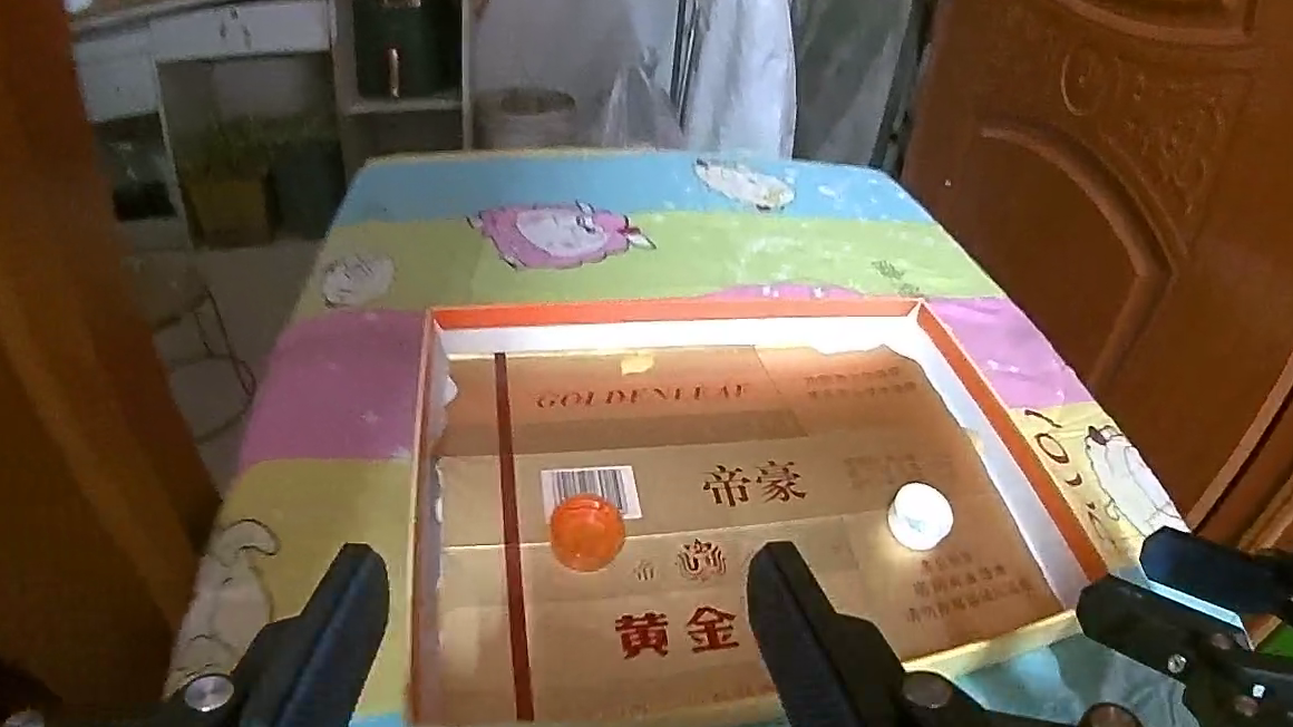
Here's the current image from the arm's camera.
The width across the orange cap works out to 0.03 m.
